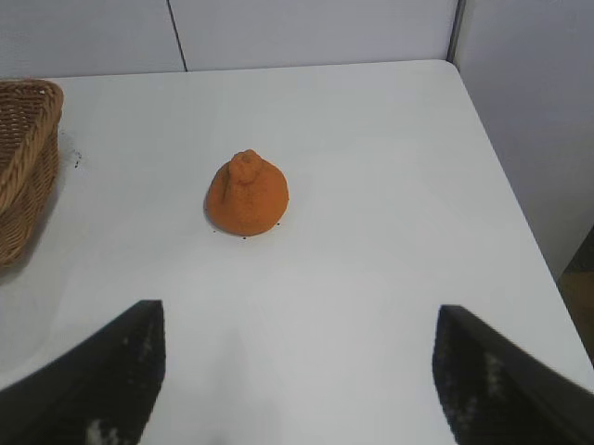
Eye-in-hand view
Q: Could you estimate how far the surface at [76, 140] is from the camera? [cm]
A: About 59.7 centimetres
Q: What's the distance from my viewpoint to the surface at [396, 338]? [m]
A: About 0.389 metres
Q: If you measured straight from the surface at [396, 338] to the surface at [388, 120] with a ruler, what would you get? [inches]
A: About 12.2 inches
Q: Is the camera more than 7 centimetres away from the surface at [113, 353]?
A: Yes
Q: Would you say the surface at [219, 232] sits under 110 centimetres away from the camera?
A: Yes
